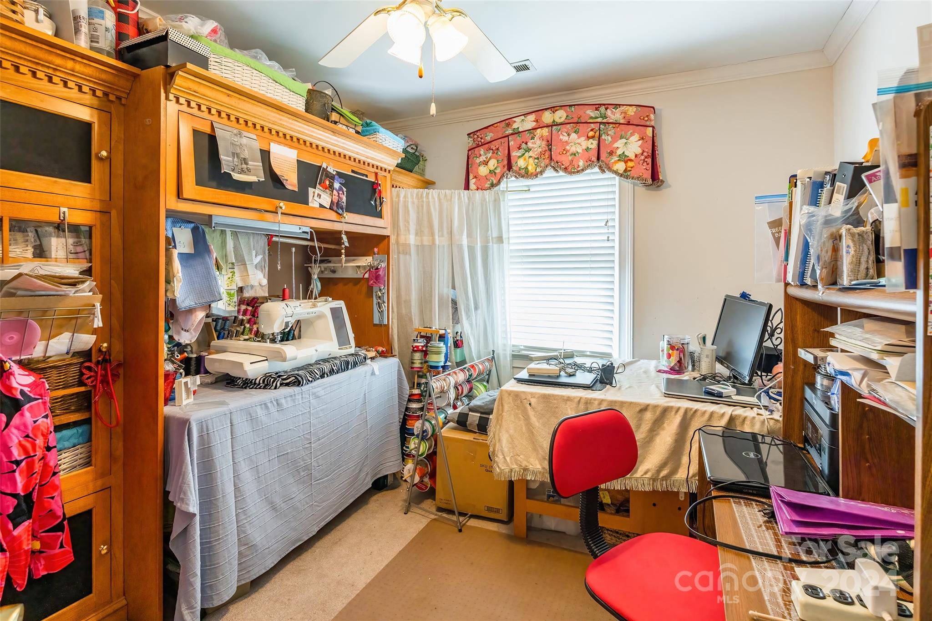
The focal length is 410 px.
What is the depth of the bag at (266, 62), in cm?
185.9
